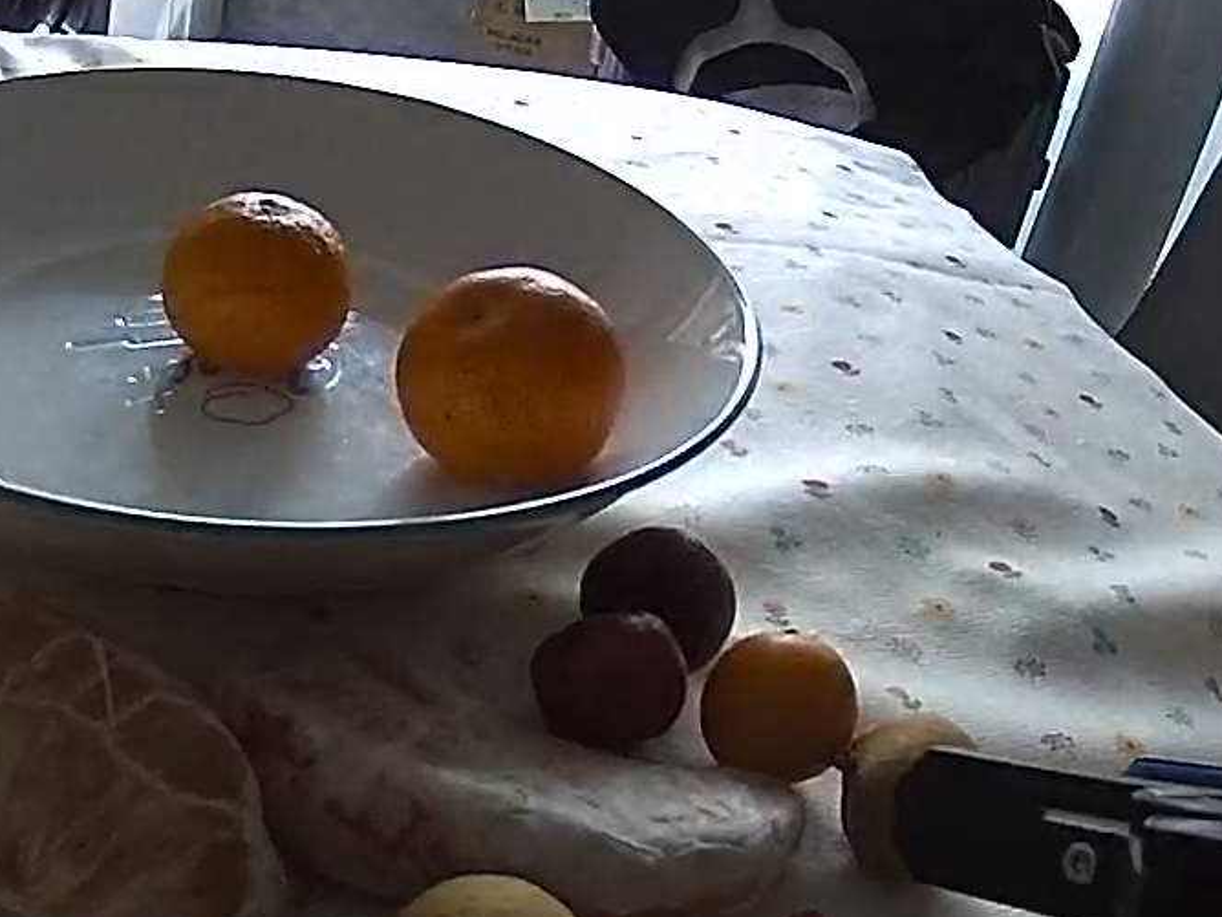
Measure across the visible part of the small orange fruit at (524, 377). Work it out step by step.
True span ≈ 4.2 cm
Edges: (396, 377), (624, 377)
Span in pixels = 624 − 396 = 228 px
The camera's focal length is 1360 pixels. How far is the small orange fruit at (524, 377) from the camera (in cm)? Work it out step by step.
Distance from the camera = focal length × true span ÷ span in pixels = 1360 × 4.2 ÷ 228 = 25.1 cm
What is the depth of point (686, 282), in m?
0.29
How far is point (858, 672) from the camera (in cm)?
24.8
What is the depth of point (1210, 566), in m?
0.30
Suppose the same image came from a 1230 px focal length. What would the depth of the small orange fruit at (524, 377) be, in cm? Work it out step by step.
Distance from the camera = focal length × true span ÷ span in pixels = 1230 × 4.2 ÷ 228 = 22.7 cm
